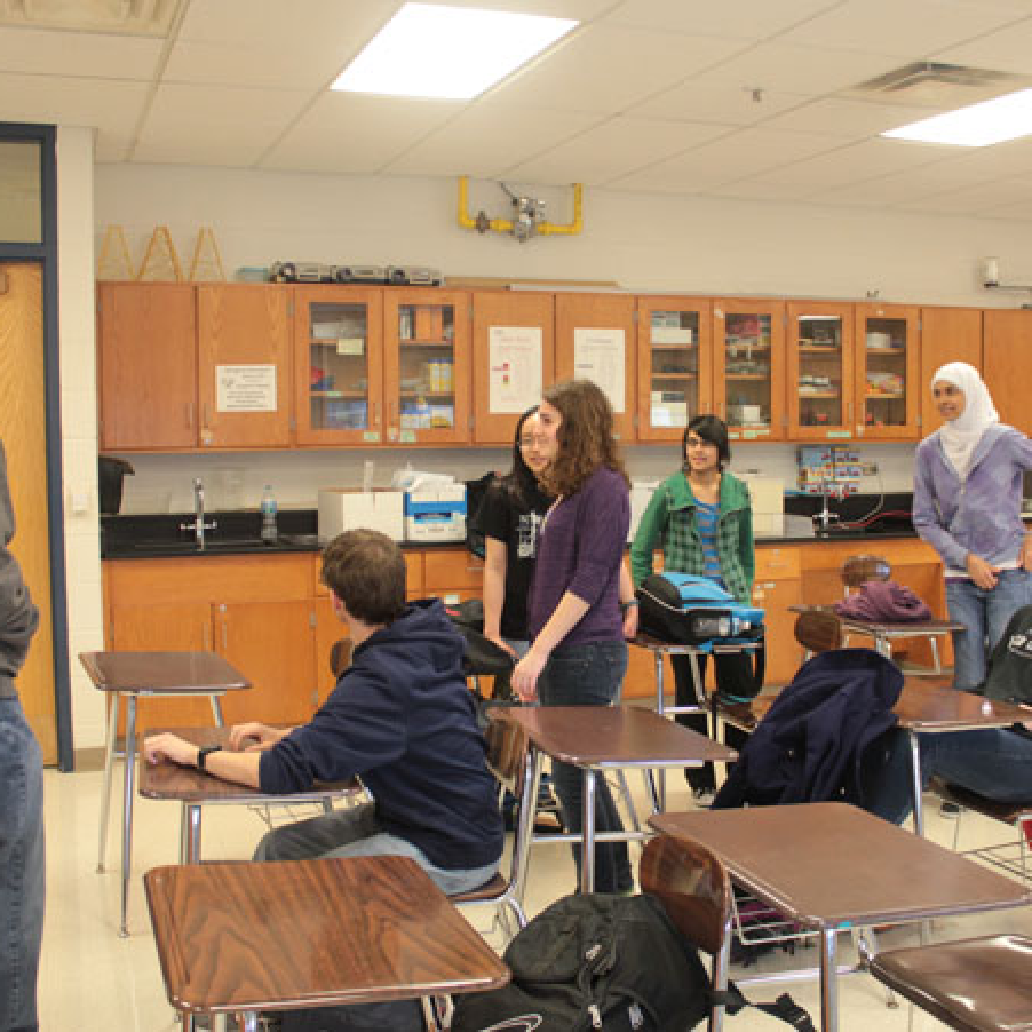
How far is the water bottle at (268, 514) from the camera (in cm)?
579.3
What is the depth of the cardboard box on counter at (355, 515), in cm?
556.2
